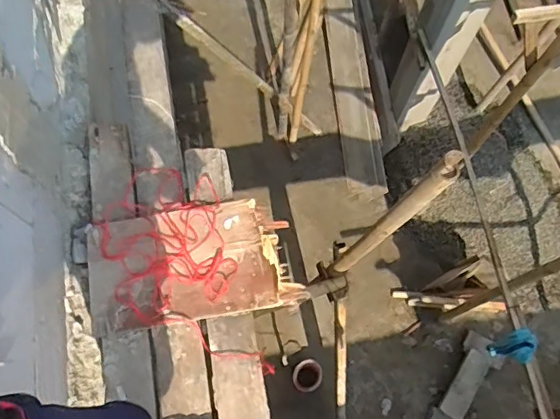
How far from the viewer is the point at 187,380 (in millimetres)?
1226

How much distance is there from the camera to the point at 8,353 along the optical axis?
97.2 centimetres

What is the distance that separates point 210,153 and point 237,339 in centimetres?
48.7

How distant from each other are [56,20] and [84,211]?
0.592 metres

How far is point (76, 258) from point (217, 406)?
0.501m

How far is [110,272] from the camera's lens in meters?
1.294

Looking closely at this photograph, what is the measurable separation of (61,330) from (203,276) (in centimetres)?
35.1

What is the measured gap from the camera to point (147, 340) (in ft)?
4.109

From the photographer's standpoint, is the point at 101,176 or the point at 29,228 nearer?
the point at 29,228

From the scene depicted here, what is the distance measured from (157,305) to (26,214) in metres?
0.354

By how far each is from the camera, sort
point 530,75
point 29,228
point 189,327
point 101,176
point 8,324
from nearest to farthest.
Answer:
point 8,324, point 29,228, point 189,327, point 101,176, point 530,75

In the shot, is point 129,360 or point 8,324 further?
point 129,360

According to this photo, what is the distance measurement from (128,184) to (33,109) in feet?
0.924

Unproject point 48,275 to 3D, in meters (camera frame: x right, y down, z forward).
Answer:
(-0.518, 0.148, 1.198)

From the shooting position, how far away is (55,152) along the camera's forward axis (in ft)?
4.376

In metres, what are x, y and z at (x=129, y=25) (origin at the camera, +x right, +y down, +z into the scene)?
(-0.463, -0.565, 1.643)

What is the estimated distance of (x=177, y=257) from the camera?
1295 millimetres

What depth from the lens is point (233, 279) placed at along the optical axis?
1.286m

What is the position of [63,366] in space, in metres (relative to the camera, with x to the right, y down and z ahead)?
(-0.498, 0.362, 1.231)

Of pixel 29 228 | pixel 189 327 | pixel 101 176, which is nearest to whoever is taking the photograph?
pixel 29 228

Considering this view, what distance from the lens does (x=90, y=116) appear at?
58.89 inches

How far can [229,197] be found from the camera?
1.375m

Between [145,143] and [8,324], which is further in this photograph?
[145,143]
